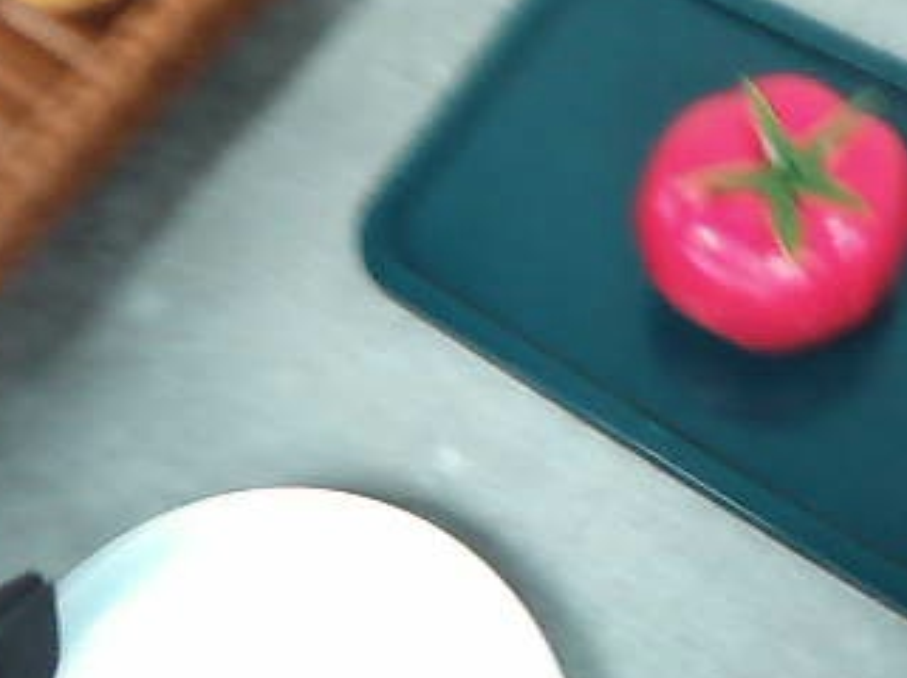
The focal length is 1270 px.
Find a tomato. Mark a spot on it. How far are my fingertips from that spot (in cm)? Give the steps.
Where the fingertips would meet: at (532, 609), depth ≈ 12.3 cm
Tomato: at (778, 196), depth ≈ 35.2 cm
Ahead = object depth - fingertip depth = 35.2 - 12.3 = 22.9 cm
Right of the fingertips ≈ 7.0 cm
Down from the fingertips ≈ -5.9 cm
Distance = √(ahead² + right² + down²) = √(22.9² + 7.0² + (-5.9)²) = 24.7 cm
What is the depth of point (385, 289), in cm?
42.9
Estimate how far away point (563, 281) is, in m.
0.424
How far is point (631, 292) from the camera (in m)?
0.419
